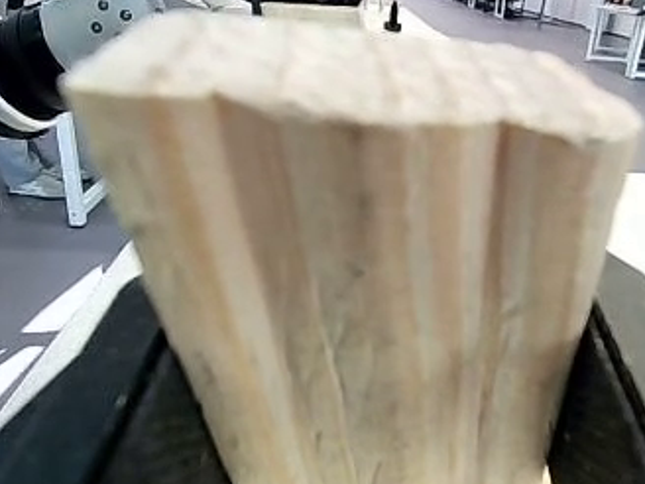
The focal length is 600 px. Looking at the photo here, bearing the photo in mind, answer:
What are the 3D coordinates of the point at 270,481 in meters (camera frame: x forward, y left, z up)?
(0.077, 0.006, -0.030)

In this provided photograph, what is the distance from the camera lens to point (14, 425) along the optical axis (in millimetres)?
61

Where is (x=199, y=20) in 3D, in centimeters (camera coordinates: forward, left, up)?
(6.9, 1.4, 2.5)

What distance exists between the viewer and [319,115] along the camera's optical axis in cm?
5.4

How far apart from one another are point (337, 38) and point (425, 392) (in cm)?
4.1

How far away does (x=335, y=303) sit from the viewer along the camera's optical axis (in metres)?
0.061

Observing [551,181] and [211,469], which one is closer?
[551,181]

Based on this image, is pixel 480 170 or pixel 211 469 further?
pixel 211 469

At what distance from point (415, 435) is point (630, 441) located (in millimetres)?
25

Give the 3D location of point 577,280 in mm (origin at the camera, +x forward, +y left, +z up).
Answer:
(60, -26, -4)

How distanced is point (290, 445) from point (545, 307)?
0.034 m

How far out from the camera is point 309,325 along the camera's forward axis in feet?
0.206

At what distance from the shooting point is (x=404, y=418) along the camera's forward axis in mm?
70

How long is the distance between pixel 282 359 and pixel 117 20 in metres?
0.298

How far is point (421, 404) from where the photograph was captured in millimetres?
68

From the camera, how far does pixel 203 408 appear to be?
0.071 metres

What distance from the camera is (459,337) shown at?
6.3 cm

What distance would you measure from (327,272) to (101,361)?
0.025 meters

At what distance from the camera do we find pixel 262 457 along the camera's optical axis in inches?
2.93
